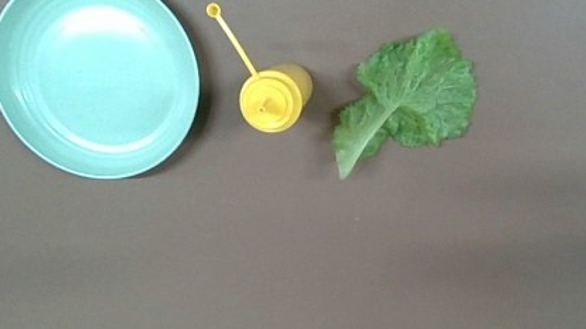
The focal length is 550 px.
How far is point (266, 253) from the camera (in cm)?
59.6
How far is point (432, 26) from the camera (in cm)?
54.0
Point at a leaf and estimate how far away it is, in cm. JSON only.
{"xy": [416, 79], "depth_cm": 53.2}
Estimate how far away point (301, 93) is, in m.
0.438
